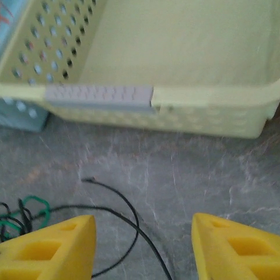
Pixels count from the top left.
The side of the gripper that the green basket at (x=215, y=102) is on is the right.
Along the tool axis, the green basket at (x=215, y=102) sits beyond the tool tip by 3.3 centimeters.
